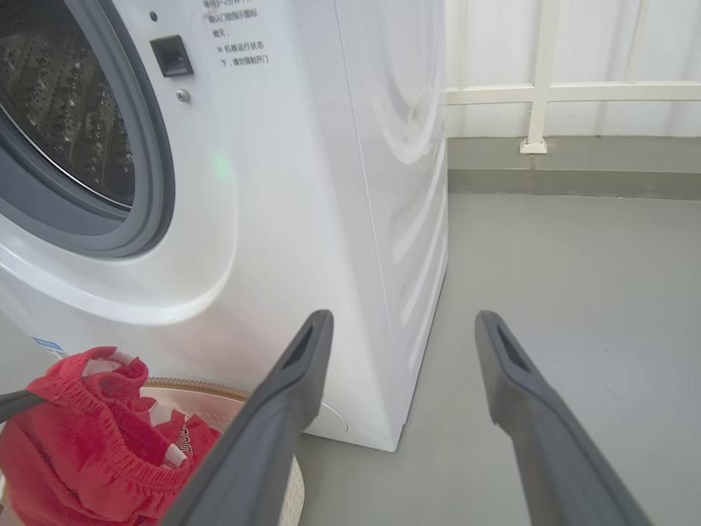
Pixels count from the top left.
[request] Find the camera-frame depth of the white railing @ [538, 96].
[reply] 802 millimeters.
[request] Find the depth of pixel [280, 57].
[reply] 180 millimeters.
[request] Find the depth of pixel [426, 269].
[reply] 488 millimeters.
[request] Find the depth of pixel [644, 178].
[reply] 769 millimeters.
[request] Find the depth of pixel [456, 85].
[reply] 877 millimeters.
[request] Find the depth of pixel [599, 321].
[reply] 538 millimeters.
